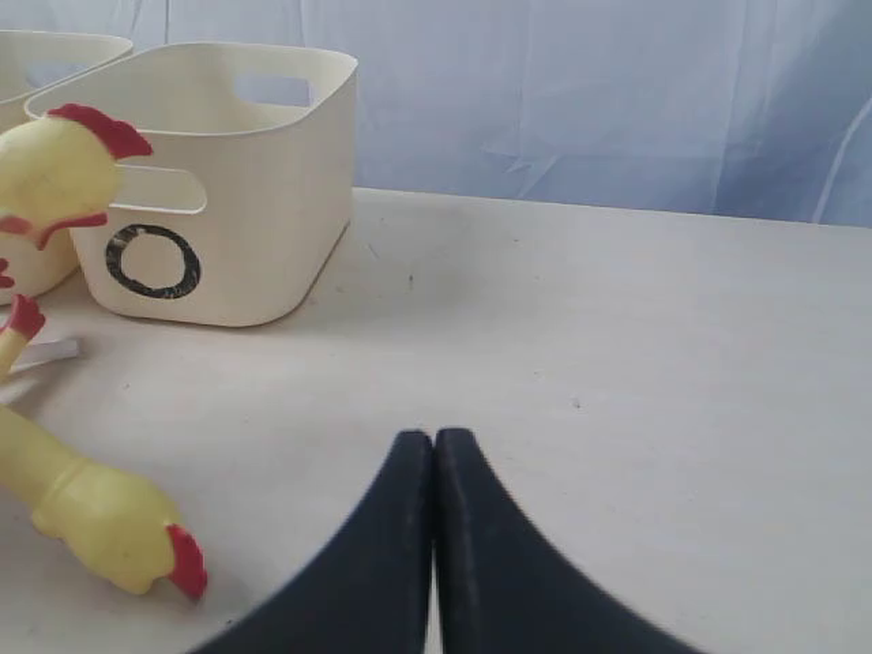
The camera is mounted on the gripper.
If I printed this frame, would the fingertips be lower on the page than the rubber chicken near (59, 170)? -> yes
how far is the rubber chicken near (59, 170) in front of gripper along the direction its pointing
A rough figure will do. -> 21 centimetres
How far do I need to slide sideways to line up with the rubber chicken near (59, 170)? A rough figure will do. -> left: 17 centimetres
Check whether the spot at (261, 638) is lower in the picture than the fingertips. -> yes
